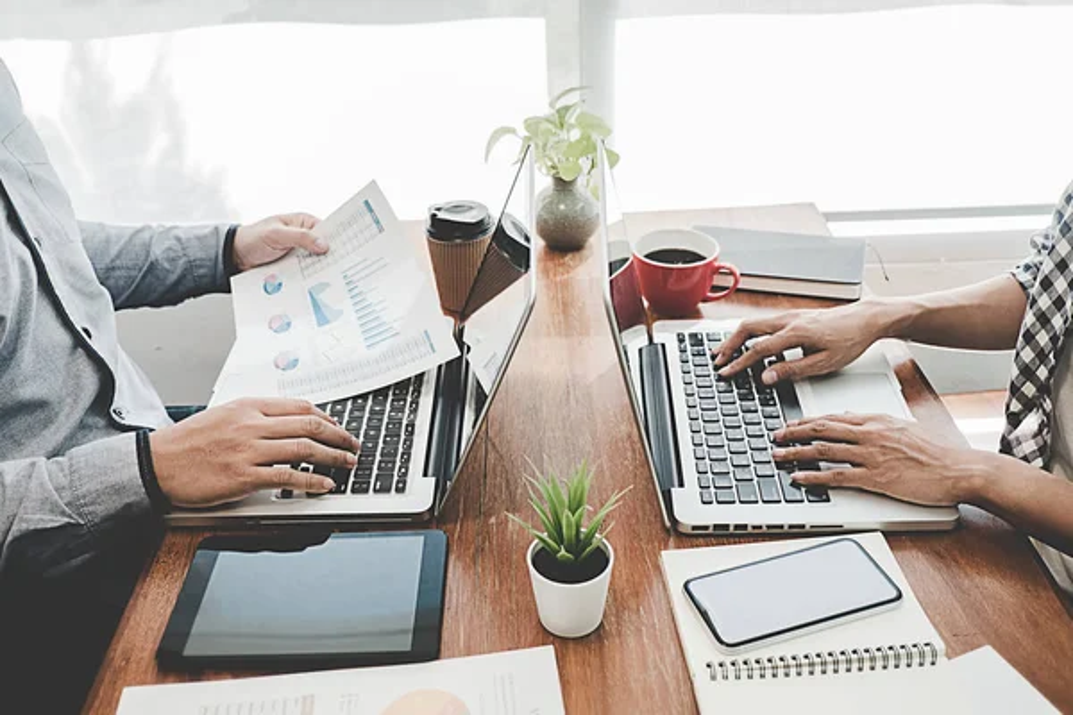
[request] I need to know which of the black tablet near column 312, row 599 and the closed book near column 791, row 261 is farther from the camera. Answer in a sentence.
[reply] As for the black tablet near column 312, row 599 and the closed book near column 791, row 261, the farther away is the closed book.
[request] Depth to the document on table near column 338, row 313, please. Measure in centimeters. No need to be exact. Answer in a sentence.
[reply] The z-distance from the camera to the document on table near column 338, row 313 is 151 centimeters.
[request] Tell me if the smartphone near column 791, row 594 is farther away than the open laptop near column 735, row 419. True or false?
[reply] False.
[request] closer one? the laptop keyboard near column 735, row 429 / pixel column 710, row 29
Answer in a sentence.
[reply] Comparing the laptop keyboard near column 735, row 429 with pixel column 710, row 29, the nearer to the camera is the laptop keyboard near column 735, row 429.
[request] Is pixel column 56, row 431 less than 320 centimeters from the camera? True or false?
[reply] True.
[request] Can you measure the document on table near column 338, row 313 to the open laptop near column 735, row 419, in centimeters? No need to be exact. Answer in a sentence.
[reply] The actual distance between the document on table near column 338, row 313 and the open laptop near column 735, row 419 is close to 40 centimeters.
